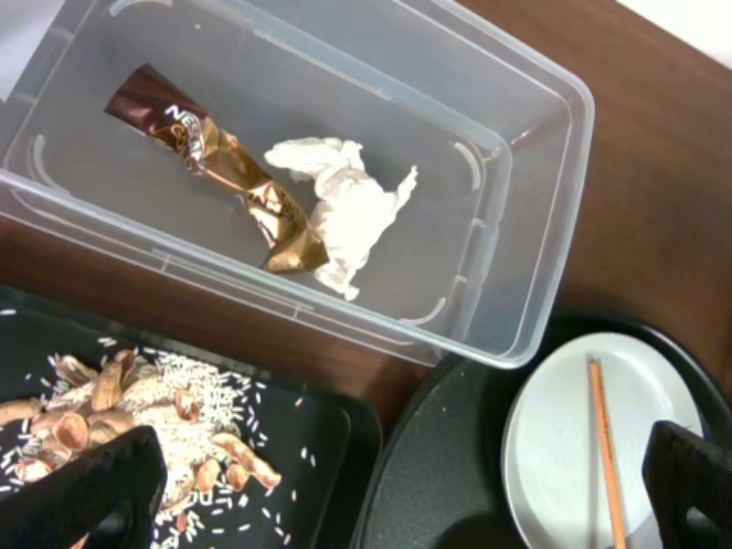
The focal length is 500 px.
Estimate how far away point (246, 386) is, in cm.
31.1
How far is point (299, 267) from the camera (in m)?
0.291
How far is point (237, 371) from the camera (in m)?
0.310
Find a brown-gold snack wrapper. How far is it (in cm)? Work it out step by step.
Pixel: (151, 105)
Opposite edges: (126, 81), (315, 266)
Size in pixels = √((315 − 126)² + (266 − 81)²) = 264 px
Physical size ≈ 14.5 cm
Distance = focal length × physical size / size in pixels = 500 × 14.5 / 264 = 27.5 cm
